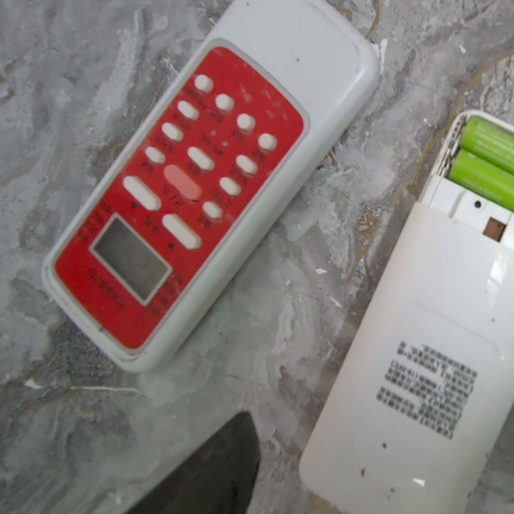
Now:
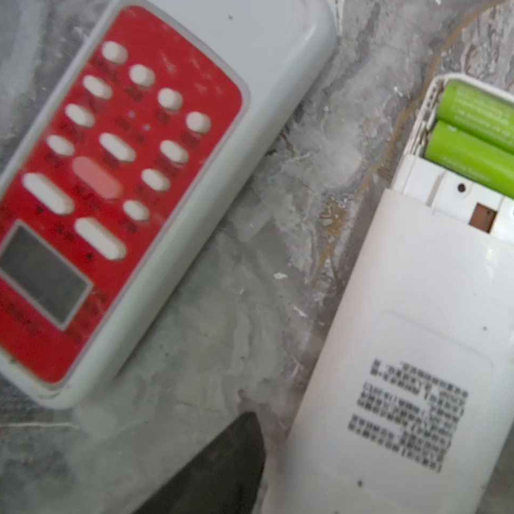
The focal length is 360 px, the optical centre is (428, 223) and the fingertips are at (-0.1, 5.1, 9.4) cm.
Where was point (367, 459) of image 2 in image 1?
[391, 425]
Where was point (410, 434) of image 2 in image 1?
[427, 405]
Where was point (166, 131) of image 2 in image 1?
[241, 147]
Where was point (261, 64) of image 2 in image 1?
[320, 97]
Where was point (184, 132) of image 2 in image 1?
[256, 149]
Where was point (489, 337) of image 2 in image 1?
[496, 328]
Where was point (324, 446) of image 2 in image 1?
[356, 413]
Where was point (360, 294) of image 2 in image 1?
[390, 288]
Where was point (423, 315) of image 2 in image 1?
[443, 307]
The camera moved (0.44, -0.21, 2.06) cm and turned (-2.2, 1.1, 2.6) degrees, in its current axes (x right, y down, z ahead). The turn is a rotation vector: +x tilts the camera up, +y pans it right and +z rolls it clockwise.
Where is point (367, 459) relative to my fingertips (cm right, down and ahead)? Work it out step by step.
In image 1: (391, 425)
Lens distortion: small
With the camera's turn undone = (391, 425) rotated by (2.2, -1.1, -2.6) degrees = (394, 409)
Shift in y = 409 - 459 = -50 px
Pixels from centre = 409 - 223 = 186 px
Depth = (focal length * move down - pixels from centre * move ahead) / shift = (360 * (-0.21) - 186 * 2.06) / (-50) = (-75.6 - 383.16) / (-50) = -458.76 / (-50) = 9.2 cm
Right of the camera ~ -1.5 cm
Down from the camera ~ 5.6 cm
From the fingertips = (right, down, depth) - fingertips = (-1.5, 5.6, 9.2) - (-0.1, 5.1, 9.4) = (-1.4, 0.5, -0.2) cm
Between the fingers? yes
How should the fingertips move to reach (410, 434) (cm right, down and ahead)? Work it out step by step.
In image 1: (427, 405)
Lens distortion: small
With the camera's turn undone = (427, 405) rotated by (2.2, -1.1, -2.6) degrees = (428, 388)
Shift in y = 388 - 434 = -46 px
Pixels from centre = 388 - 223 = 165 px
Depth = (focal length * move down - pixels from centre * move ahead) / shift = (360 * (-0.21) - 165 * 2.06) / (-46) = (-75.6 - 339.9) / (-46) = -415.5 / (-46) = 9.0 cm
Right of the camera ~ -0.5 cm
Down from the camera ~ 4.9 cm
From the fingertips = (right, down, depth) - fingertips = (-0.5, 4.9, 9.0) - (-0.1, 5.1, 9.4) = (-0.4, -0.2, -0.4) cm
Between the fingers? yes
